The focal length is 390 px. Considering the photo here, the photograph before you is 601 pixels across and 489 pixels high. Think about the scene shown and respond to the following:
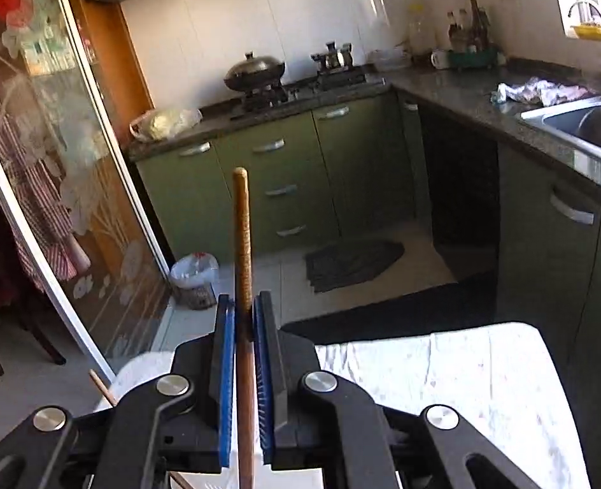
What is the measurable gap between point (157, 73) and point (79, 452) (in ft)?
7.733

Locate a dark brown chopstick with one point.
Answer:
(242,303)

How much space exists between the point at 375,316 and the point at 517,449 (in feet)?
4.153

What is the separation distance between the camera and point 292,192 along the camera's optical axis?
1865 mm

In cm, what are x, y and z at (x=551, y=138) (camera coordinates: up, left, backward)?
(20.7, -54.6, -69.3)

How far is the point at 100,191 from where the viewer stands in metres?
1.447

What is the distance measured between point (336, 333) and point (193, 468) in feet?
4.948

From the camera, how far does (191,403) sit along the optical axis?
7.7 cm

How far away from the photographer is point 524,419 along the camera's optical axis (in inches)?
12.97

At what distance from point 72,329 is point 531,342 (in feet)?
3.973

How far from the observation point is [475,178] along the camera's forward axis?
1.077 meters

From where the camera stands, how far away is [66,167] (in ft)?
3.993

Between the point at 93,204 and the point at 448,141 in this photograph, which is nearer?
the point at 448,141

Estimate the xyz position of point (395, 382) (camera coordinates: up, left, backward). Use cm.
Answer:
(-15.9, -11.4, -42.8)

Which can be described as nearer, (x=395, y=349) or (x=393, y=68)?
(x=395, y=349)

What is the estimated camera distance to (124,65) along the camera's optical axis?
1.823 metres

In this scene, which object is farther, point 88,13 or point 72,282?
point 88,13

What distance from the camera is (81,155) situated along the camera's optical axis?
133.6 cm
